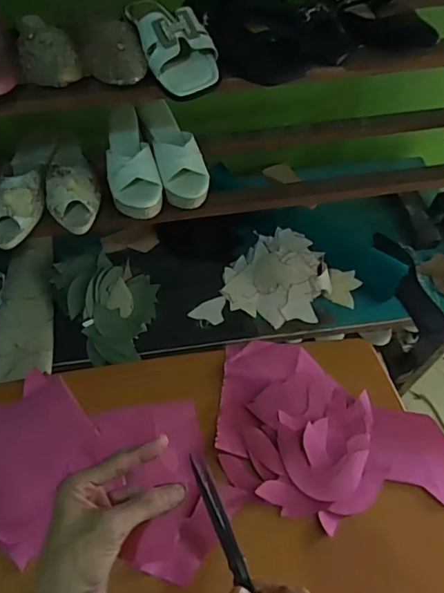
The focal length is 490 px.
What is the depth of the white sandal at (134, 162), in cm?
83.2
